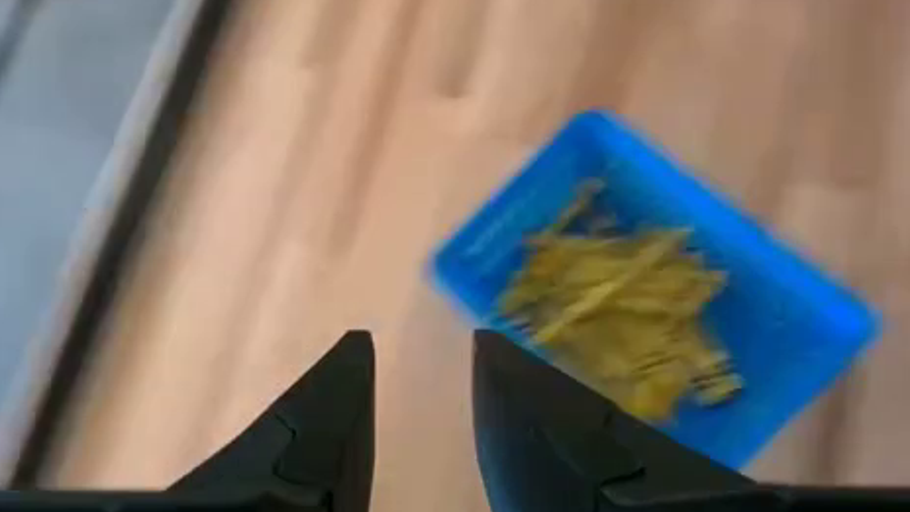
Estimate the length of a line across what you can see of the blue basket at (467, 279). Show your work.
Actual span ≈ 15.5 cm
Opposite edges: (501, 187), (803, 409)
Span in pixels = √((803 − 501)² + (409 − 187)²) = 375 px
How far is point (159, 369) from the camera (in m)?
0.394
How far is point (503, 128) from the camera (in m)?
0.376
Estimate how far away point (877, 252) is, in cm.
30.7
